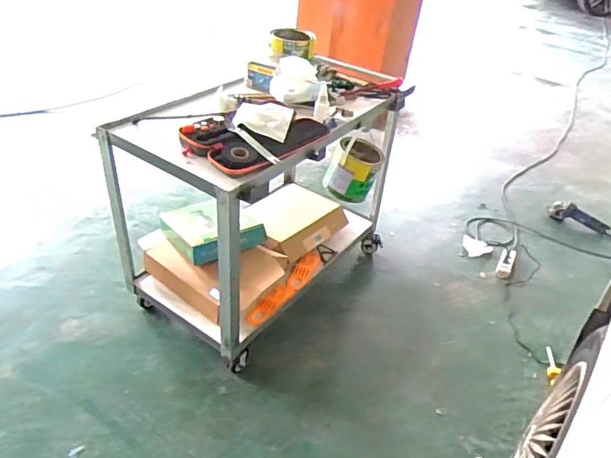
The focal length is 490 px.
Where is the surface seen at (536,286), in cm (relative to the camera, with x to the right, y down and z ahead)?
(95.9, 23.9, 203.0)

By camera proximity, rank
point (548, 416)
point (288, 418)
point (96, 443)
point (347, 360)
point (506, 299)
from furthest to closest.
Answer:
point (506, 299) → point (347, 360) → point (288, 418) → point (96, 443) → point (548, 416)

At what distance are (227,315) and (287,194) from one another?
0.674 metres

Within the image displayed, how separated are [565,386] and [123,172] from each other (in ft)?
6.055

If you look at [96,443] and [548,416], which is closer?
[548,416]

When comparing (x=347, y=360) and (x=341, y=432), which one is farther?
(x=347, y=360)

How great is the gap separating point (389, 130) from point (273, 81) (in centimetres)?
48.7

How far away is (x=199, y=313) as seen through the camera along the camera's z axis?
1.638 meters

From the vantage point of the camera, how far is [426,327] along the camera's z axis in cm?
198.3

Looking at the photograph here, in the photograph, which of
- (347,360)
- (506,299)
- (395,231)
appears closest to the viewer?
(347,360)

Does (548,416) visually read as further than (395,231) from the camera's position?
No

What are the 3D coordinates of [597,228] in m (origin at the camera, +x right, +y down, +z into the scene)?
(1.427, -0.002, 2.384)

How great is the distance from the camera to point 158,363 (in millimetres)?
1570

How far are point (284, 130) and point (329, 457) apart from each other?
3.165ft

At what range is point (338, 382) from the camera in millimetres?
1628

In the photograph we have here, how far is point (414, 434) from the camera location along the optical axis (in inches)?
60.22

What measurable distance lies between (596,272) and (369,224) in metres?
0.941

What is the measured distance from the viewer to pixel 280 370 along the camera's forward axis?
1.610 m

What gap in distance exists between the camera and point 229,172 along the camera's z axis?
1.199 m

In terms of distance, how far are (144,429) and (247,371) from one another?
34.4 centimetres

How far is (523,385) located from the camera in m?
1.630

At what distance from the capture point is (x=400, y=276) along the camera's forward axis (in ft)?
6.748

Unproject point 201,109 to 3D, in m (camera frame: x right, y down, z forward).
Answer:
(-0.307, -0.354, 1.439)
